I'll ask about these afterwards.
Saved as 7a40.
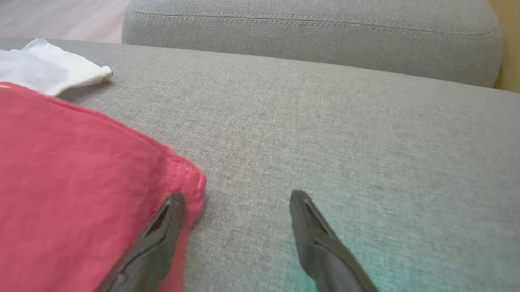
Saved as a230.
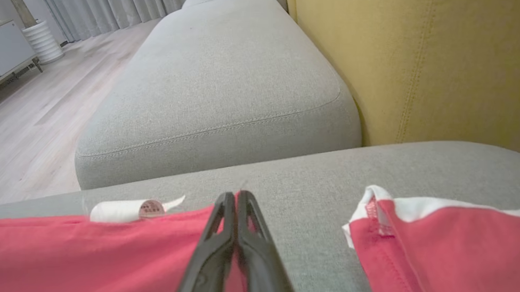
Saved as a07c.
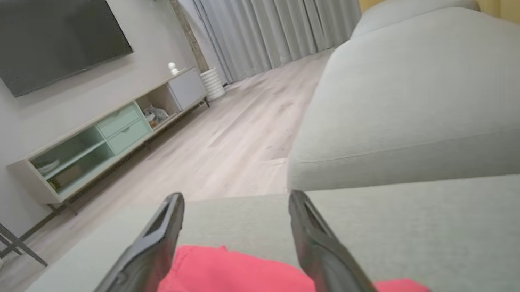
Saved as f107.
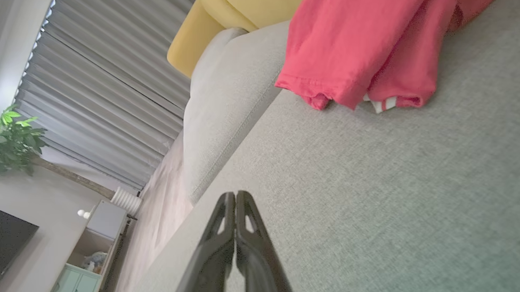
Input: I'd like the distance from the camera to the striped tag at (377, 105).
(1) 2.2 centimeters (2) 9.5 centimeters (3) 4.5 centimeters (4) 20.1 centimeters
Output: 4
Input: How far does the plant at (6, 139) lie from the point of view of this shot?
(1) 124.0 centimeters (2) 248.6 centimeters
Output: 2
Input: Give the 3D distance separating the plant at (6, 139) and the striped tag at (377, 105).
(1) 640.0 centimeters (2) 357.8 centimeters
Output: 2
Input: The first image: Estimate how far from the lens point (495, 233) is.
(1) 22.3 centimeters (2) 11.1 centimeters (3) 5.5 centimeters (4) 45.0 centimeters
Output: 2
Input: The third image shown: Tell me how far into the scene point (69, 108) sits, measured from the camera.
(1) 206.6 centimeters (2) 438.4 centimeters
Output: 1
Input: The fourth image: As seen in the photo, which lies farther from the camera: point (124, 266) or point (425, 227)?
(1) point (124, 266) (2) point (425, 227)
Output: 1
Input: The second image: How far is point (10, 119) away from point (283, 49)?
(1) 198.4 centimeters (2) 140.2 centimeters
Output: 1
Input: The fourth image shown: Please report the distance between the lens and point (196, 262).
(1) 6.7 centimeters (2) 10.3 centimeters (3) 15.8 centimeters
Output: 1
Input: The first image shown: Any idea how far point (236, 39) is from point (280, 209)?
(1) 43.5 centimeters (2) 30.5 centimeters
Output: 2
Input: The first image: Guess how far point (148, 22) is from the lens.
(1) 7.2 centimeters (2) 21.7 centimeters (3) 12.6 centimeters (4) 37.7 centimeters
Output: 4
